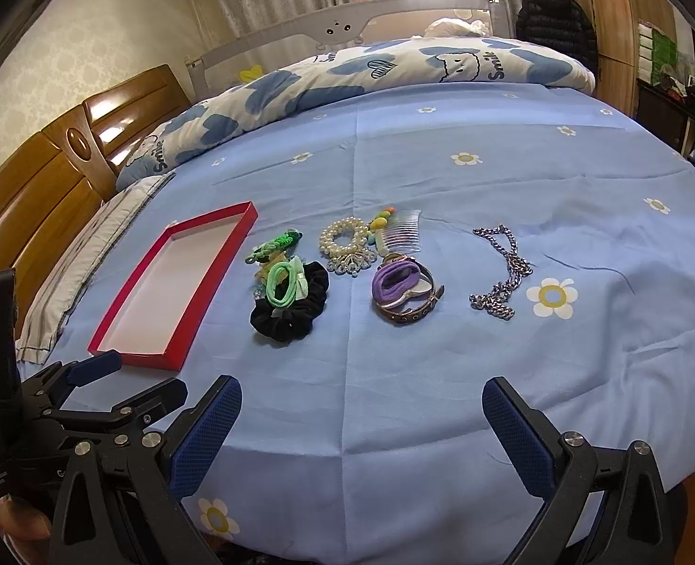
I'd like the distance from the camera to the empty red box near (x=134, y=360).
A) 15.0 cm
B) 5.2 cm
C) 8.8 cm
D) 25.5 cm
D) 25.5 cm
Determine whether the comb near (x=401, y=235) is positioned at a distance of less than 46 cm from the camera.
A) Yes
B) No
A) Yes
If you measured straight from the strap near (x=401, y=285) to the black scrunchie near (x=291, y=310) with a ruler, what would you get?
A) 33.3 cm
B) 9.8 cm
C) 18.0 cm
D) 5.3 cm
B) 9.8 cm
Is the camera more than 10 cm away from the black scrunchie near (x=291, y=310)?
A) No
B) Yes
B) Yes
Which is farther away in this picture, the spot at pixel (x=196, y=357) or the spot at pixel (x=320, y=405)?
A) the spot at pixel (x=320, y=405)
B) the spot at pixel (x=196, y=357)
B) the spot at pixel (x=196, y=357)
How far is the spot at pixel (x=286, y=371) from where the picture was taken?
A) 84.4 cm
B) 43.5 cm
C) 22.4 cm
C) 22.4 cm
i need the depth for the spot at pixel (x=214, y=76)
A) 580.8 cm
B) 281.4 cm
C) 136.3 cm
D) 66.1 cm
C) 136.3 cm
Estimate how far from the lens the strap near (x=401, y=285) is.
A) 49.5 cm
B) 24.6 cm
C) 17.4 cm
D) 34.9 cm
B) 24.6 cm
